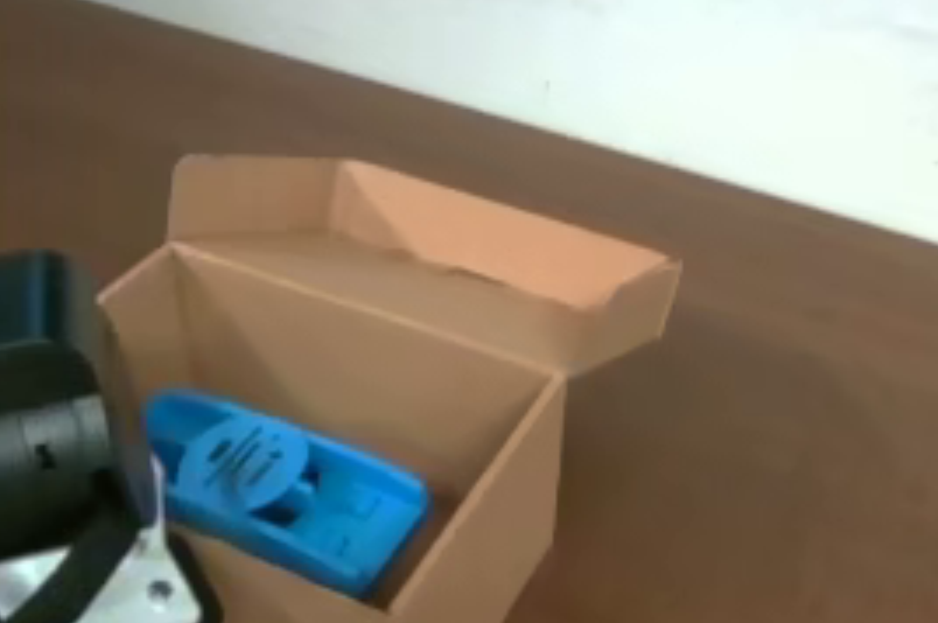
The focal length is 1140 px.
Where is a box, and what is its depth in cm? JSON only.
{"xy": [376, 306], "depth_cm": 47.9}
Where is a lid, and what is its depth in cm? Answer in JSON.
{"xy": [439, 257], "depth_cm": 59.9}
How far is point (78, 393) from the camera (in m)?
0.26
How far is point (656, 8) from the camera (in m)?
0.71
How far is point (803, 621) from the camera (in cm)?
49.2
